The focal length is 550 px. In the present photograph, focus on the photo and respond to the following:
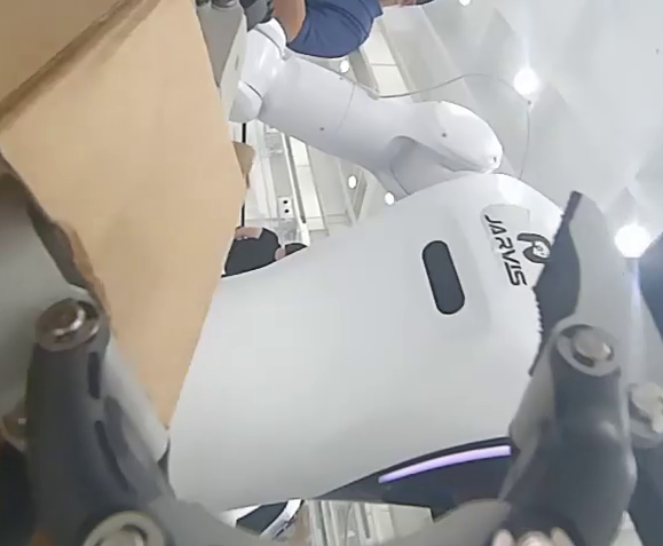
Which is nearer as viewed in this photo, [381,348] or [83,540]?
[83,540]

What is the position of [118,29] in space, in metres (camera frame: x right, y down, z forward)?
(-0.043, -0.048, 0.103)

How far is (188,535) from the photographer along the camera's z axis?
0.217 feet

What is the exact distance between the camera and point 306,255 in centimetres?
51.5

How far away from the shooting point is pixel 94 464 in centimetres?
7.4

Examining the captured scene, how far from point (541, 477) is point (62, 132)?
9.0 centimetres

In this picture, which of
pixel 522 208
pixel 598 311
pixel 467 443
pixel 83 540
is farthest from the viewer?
pixel 522 208

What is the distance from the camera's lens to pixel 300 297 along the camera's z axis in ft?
1.565

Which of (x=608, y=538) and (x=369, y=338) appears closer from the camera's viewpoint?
(x=608, y=538)

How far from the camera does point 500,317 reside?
0.408 m

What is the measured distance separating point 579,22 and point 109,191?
5.237 meters

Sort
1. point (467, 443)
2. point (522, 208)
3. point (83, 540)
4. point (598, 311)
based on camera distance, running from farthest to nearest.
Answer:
point (522, 208)
point (467, 443)
point (598, 311)
point (83, 540)

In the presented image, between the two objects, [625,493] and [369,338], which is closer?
[625,493]

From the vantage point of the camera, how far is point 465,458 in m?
0.421

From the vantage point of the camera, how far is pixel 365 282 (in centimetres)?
46.9

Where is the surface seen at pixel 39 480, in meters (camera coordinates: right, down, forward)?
(-0.037, 0.026, 0.072)

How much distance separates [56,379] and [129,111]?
57 mm

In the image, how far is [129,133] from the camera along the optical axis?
11.0cm

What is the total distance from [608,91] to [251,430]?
4846 mm

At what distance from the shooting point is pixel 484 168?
58.8 centimetres

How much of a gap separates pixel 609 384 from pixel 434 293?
1.187 feet

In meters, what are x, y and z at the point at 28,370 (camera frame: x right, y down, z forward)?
(-0.045, 0.014, 0.083)

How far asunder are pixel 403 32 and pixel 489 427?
601.8cm
